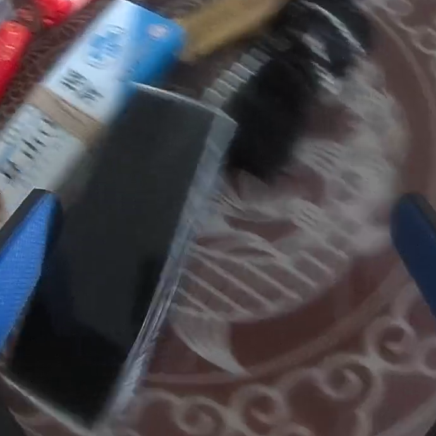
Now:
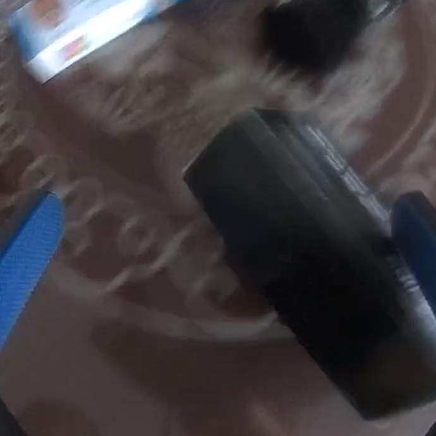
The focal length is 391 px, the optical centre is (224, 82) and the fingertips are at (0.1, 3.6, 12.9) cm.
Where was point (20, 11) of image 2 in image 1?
out of view
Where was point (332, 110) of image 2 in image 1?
[344, 209]
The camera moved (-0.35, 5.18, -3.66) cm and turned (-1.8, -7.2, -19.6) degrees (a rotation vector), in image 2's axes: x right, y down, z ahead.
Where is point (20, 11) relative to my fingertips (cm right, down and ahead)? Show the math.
Same point in image 1: out of view, so can't triangulate
Depth by eye ~ 19.5 cm
Right of the camera ~ -11.4 cm
Down from the camera ~ -4.0 cm
Offset = (right, down, depth) - fingertips = (-11.4, -4.0, 19.5) - (0.1, 3.6, 12.9) = (-11.5, -7.6, 6.6) cm
Between the fingers? no
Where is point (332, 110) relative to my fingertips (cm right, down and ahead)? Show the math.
Same point in image 1: (344, 209)
Lens distortion: too large to triangulate
Depth by eye ~ 18.2 cm
Right of the camera ~ 5.2 cm
Down from the camera ~ 1.3 cm
Offset = (right, down, depth) - fingertips = (5.2, 1.3, 18.2) - (0.1, 3.6, 12.9) = (5.1, -2.3, 5.3) cm
Between the fingers? no
